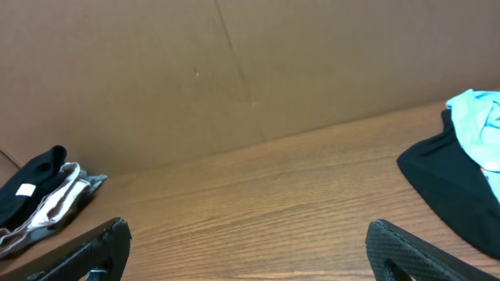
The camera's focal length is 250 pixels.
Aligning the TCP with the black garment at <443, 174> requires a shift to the right.
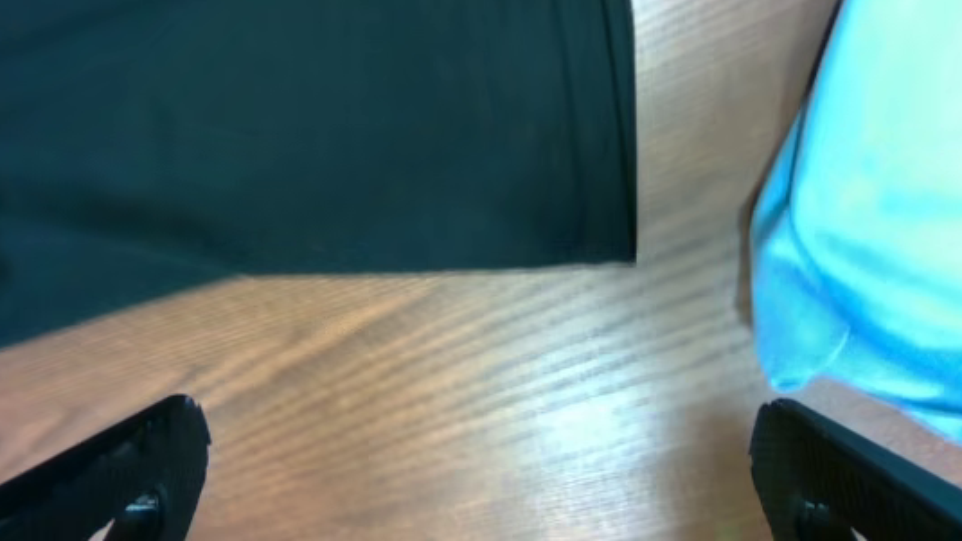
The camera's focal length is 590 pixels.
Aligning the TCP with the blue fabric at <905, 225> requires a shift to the right.
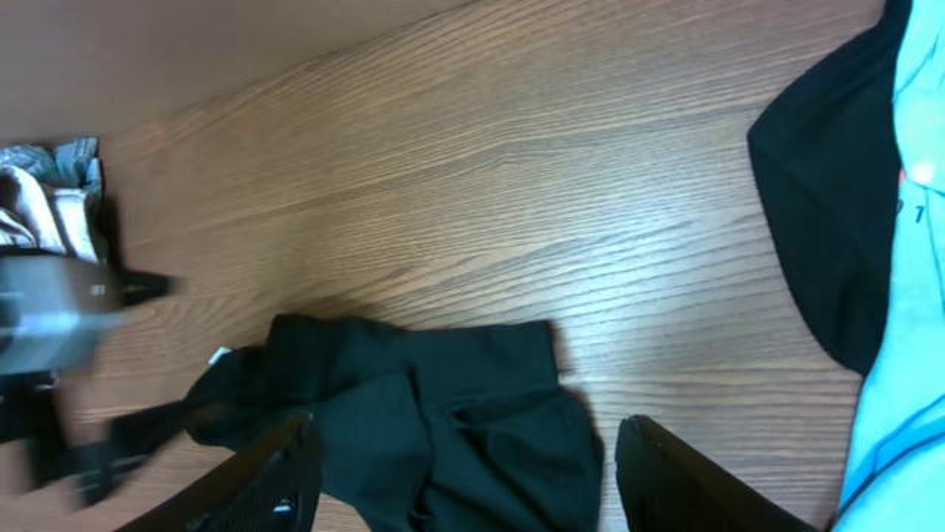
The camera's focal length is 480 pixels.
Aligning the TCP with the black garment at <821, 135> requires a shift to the right.
